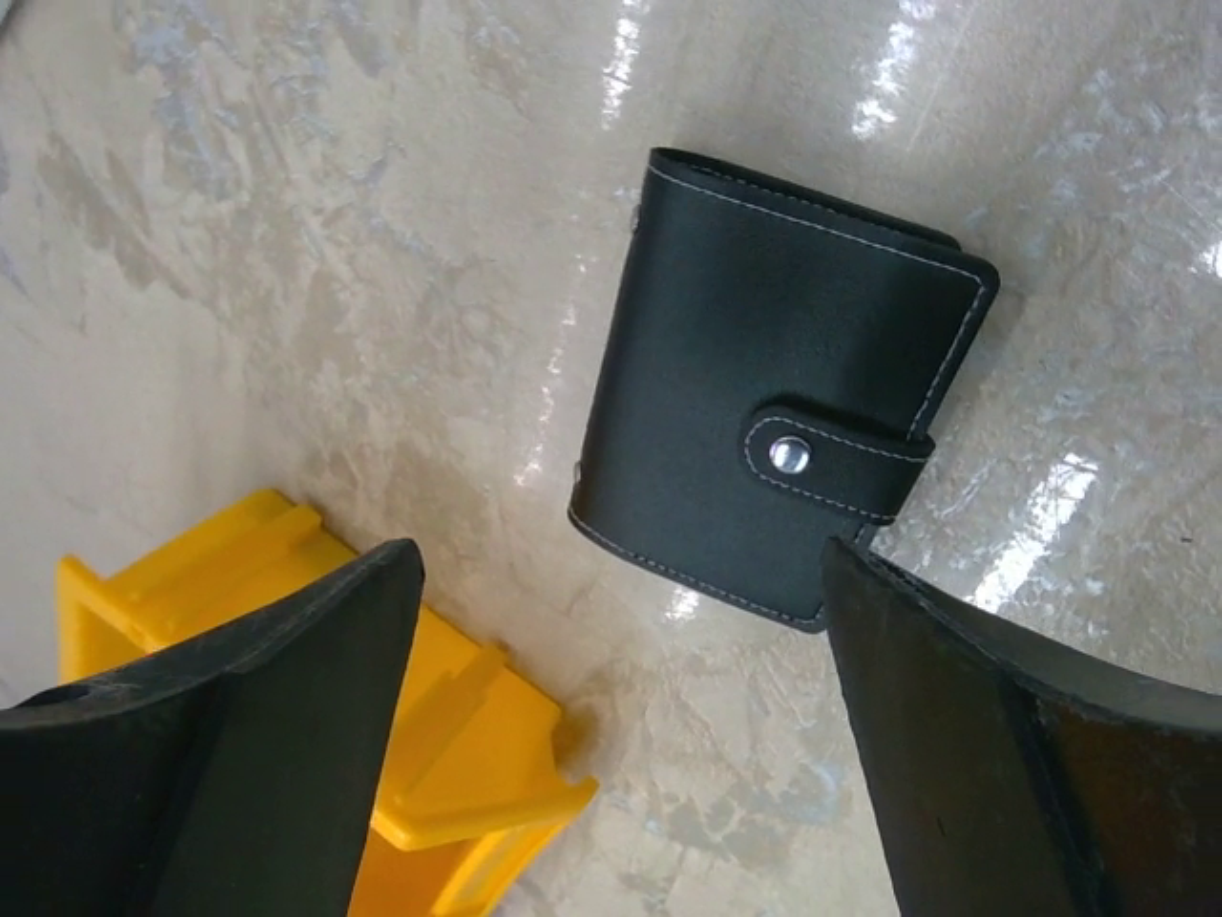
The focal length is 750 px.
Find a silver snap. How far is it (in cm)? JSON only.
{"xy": [791, 453], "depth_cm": 17.1}
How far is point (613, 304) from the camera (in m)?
0.198
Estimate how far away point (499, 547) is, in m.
0.256
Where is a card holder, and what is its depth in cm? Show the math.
Pixel: (795, 325)
Edges: (608, 344), (931, 451)
Span in pixels = sqrt((931 - 608)**2 + (451 - 344)**2) = 340 px
True span ~ 7.9 cm
Depth = focal length * true span / span in pixels = 750 * 7.9 / 340 = 17.4 cm
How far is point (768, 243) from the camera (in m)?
0.156
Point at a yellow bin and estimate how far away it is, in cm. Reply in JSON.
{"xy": [472, 793], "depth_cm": 23.0}
